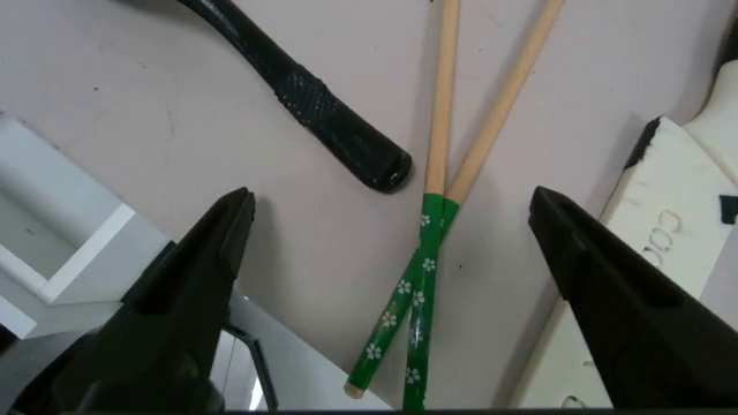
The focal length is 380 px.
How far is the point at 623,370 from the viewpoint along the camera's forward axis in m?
0.078

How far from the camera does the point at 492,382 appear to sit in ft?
0.481

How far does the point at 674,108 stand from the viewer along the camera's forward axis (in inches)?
6.68

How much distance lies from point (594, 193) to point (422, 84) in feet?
0.286

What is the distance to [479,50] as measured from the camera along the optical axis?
0.550ft

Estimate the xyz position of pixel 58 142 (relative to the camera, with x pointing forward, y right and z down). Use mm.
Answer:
(140, -113, -24)

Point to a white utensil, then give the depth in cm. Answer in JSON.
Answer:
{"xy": [692, 197], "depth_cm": 14.8}

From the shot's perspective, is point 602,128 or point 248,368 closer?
point 602,128

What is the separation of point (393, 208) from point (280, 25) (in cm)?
9.1

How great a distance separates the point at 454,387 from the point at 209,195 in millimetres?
119

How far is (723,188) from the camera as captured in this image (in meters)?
0.149

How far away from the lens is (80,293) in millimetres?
411

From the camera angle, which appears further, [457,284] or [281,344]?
[281,344]

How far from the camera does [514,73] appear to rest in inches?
6.41

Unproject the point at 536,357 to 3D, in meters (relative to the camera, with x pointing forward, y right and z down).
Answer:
(0.143, 0.066, 0.058)

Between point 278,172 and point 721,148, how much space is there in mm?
180

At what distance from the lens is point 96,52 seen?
15.1 centimetres

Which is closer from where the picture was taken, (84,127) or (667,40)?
(84,127)
